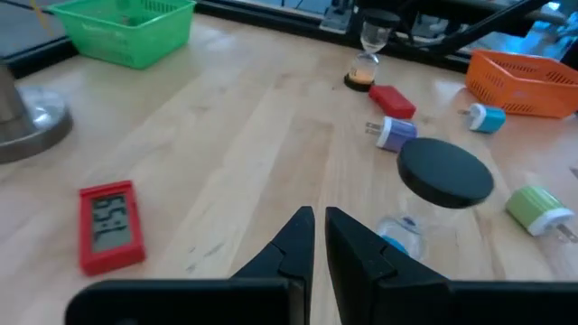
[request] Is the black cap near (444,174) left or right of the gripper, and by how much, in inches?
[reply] right by 2.5
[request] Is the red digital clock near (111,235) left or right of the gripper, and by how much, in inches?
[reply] left by 4.9
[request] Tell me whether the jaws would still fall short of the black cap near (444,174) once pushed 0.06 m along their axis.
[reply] no
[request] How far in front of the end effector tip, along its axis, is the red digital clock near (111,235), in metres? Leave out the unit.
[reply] 0.062
